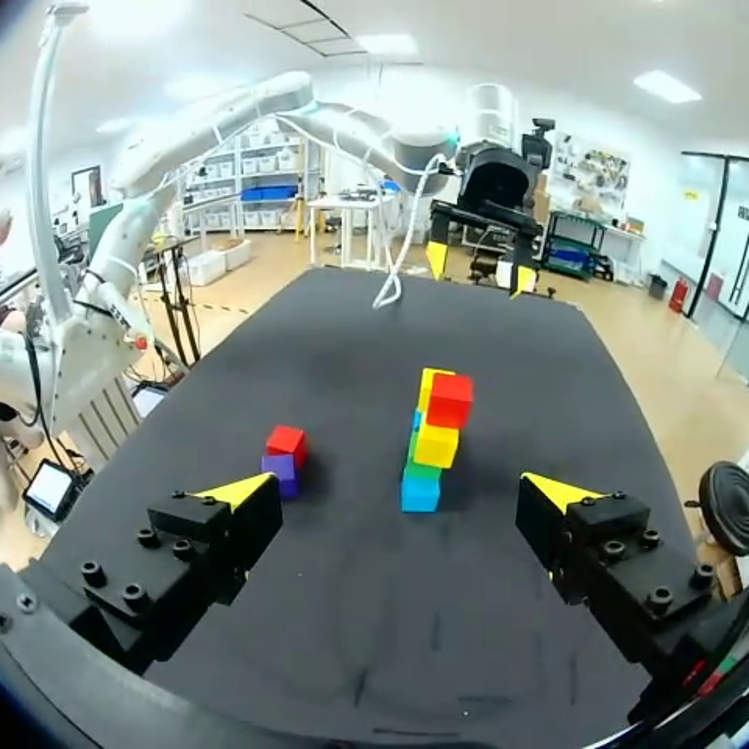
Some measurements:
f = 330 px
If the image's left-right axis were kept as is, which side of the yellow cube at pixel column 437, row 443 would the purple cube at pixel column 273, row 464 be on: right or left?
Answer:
left
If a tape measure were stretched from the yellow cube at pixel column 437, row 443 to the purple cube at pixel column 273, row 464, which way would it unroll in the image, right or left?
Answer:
left
